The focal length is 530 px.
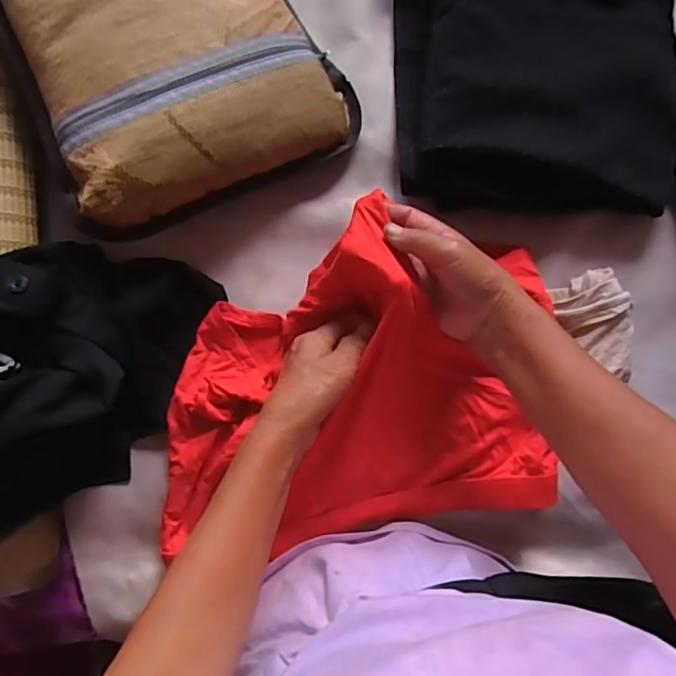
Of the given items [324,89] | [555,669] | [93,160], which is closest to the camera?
[555,669]

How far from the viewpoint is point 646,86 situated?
0.464m

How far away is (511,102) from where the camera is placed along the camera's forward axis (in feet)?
1.454

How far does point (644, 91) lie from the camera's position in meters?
0.463

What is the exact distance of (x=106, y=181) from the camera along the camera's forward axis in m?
0.386

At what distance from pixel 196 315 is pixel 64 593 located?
0.264 metres

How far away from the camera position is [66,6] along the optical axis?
38.6 centimetres

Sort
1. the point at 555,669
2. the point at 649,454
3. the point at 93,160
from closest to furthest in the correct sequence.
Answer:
1. the point at 555,669
2. the point at 649,454
3. the point at 93,160

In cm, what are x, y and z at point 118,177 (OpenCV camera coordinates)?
(-16.0, -11.7, 38.7)

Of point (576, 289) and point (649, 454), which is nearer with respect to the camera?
point (649, 454)

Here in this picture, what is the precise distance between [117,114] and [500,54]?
1.026 feet

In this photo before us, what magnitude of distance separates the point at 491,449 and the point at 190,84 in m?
0.385

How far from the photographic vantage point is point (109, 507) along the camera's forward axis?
0.452 m

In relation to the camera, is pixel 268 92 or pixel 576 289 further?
pixel 576 289

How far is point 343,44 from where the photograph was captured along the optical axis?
490 mm

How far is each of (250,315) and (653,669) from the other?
358 mm

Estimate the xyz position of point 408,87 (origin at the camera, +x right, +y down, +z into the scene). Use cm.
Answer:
(6.3, -22.5, 47.8)

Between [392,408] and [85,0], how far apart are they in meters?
0.382

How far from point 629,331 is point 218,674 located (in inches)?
16.33

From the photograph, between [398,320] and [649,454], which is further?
[398,320]

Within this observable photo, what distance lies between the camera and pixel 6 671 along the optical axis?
90.4 centimetres

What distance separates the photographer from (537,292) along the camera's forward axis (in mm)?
451

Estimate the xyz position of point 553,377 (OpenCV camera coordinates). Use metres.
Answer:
(0.139, 0.025, 0.341)
